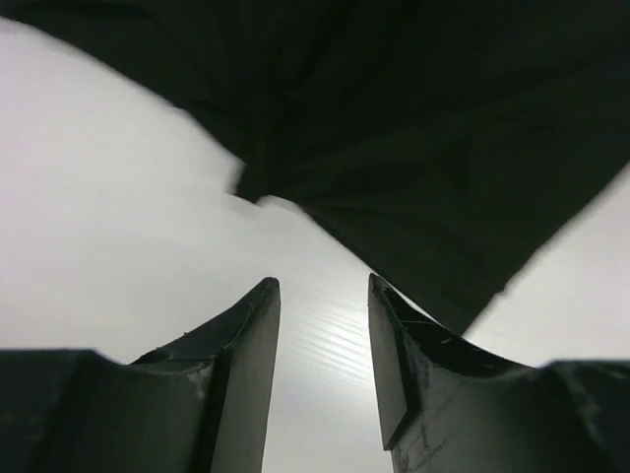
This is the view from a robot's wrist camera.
Input: In this picture, how far from the camera is the surface at (462, 191) (centimetres)? Digits only.
Output: 23.3
Input: What's the range from the camera to the surface at (370, 98) (centimetres)? Digits only.
Output: 22.9
Input: Tell me the distance from the camera to the surface at (505, 239). Report lengths in centimetres. Digits only.
Output: 23.6
Input: Let me check the distance from the surface at (170, 164) to the surface at (487, 19). Report lengths in centimetres. Digits only.
Output: 20.9
Input: Of the two, the surface at (170, 164) and the surface at (487, 19), which is closest to the camera?
Output: surface at (487, 19)
Input: Judge whether the surface at (472, 93) lies more than 11 cm away from the camera.
Output: yes
Input: The surface at (366, 155) closer than 10 cm to the lens?
Output: no
